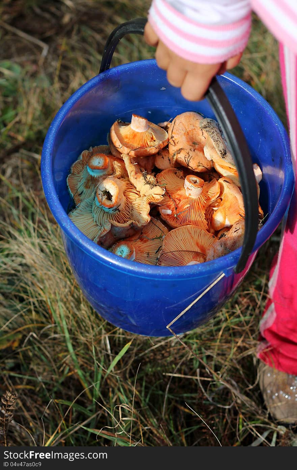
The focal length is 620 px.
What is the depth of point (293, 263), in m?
0.667
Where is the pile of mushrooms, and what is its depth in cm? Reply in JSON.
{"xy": [161, 191], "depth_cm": 68.2}
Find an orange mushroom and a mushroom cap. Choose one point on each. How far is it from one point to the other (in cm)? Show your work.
Orange mushroom: pixel (218, 150), depth: about 69.6 cm
Mushroom cap: pixel (183, 198), depth: about 70.2 cm
Offset across the image: about 6.7 cm
Depth offset = 70.2 - 69.6 = 0.6 cm
Distance = sqrt(offset across the image^2 + depth offset^2) = sqrt(6.7^2 + 0.6^2) = 6.7 cm
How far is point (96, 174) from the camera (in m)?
0.700
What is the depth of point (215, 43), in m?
0.508
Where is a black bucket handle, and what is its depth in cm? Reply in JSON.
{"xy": [226, 128], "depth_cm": 52.5}
